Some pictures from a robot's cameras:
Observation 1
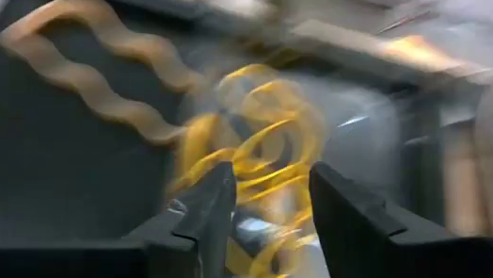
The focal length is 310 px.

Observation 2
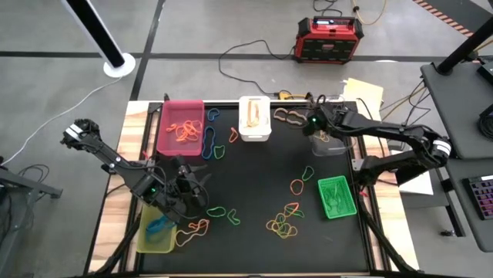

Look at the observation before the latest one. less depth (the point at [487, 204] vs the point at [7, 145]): The point at [7, 145].
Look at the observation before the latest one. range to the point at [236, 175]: 21 centimetres.
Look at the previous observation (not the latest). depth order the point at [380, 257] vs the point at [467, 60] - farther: The point at [467, 60].
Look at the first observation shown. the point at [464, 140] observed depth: 25 centimetres.
